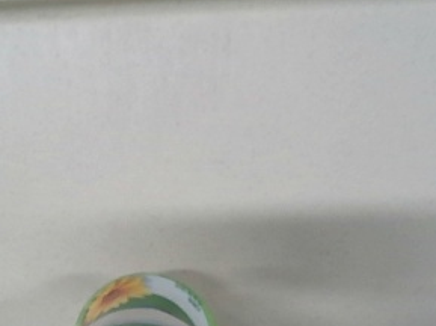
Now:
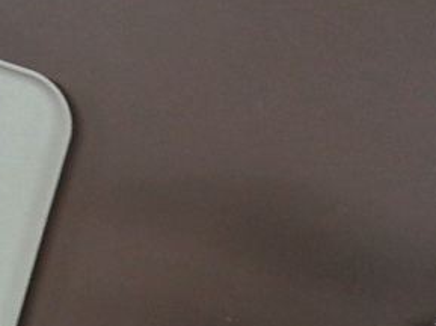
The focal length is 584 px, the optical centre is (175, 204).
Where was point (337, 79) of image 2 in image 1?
out of view
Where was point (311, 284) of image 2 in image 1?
out of view
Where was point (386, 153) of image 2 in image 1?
out of view
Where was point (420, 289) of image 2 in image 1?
out of view
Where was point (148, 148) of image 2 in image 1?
out of view
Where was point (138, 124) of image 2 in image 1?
out of view
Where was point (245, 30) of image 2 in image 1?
out of view
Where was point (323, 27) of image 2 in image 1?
out of view
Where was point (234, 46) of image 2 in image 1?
out of view
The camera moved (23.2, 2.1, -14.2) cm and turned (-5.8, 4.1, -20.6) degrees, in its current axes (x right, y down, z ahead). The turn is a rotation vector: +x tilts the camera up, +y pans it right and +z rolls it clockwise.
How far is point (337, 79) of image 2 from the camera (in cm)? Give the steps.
Same point in image 1: out of view, so can't triangulate
Depth by eye ~ 36.7 cm
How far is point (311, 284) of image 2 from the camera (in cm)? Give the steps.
Same point in image 1: out of view, so can't triangulate
Depth by eye ~ 39.7 cm
